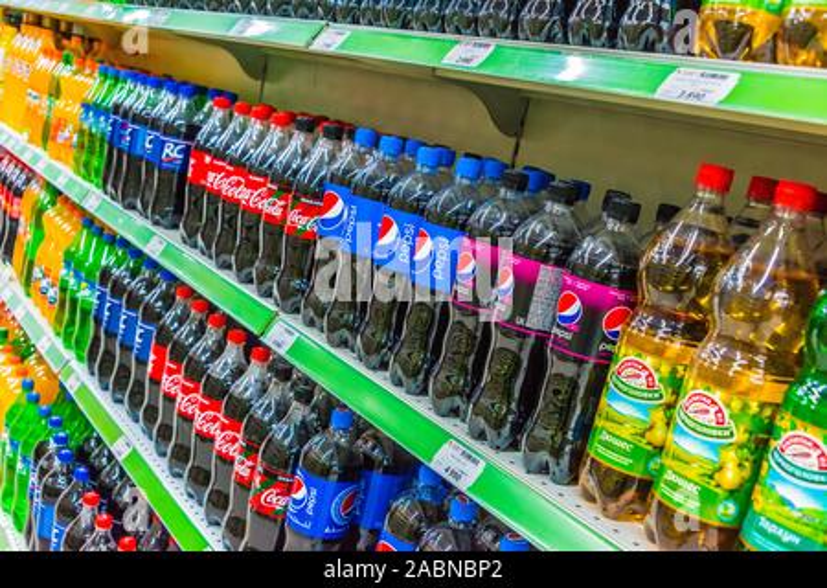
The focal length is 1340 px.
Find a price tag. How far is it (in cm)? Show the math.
Position in the image: (697, 85)
Endpoints: (655, 92), (739, 79)
Size in pixels = sqrt((739 - 655)^2 + (92 - 79)^2) = 85 px
Physical size: about 6.3 cm
Distance from the camera = focal length * physical size / size in pixels = 1340 * 6.3 / 85 = 99.3 cm
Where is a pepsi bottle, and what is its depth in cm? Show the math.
Position in the image: (585, 342)
Endpoints: (552, 478), (622, 199)
Size in pixels = sqrt((622 - 552)^2 + (478 - 199)^2) = 288 px
Physical size: about 25.1 cm
Distance from the camera = focal length * physical size / size in pixels = 1340 * 25.1 / 288 = 116.8 cm
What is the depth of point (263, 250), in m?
1.651
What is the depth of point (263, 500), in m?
1.528
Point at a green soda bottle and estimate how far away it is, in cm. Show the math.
Position in the image: (26, 465)
Endpoints: (15, 528), (41, 405)
Size in pixels = sqrt((41 - 15)^2 + (528 - 405)^2) = 126 px
Physical size: about 21.3 cm
Distance from the camera = focal length * physical size / size in pixels = 1340 * 21.3 / 126 = 226.5 cm
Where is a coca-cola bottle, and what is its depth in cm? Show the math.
Position in the image: (305, 221)
Endpoints: (283, 311), (328, 124)
Size in pixels = sqrt((328 - 283)^2 + (311 - 124)^2) = 192 px
Physical size: about 22.6 cm
Distance from the camera = focal length * physical size / size in pixels = 1340 * 22.6 / 192 = 157.7 cm
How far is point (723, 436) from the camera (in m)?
1.018
